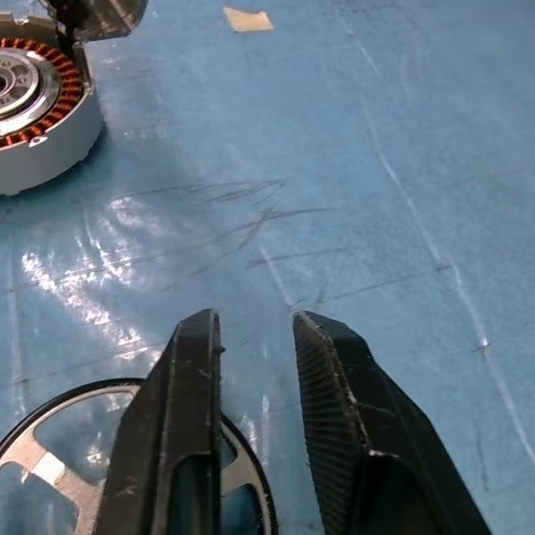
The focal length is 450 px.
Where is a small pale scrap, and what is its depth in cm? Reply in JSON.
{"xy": [248, 20], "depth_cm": 27.1}
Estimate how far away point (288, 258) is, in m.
0.19
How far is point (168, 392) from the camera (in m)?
0.07
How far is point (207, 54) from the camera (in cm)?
25.5
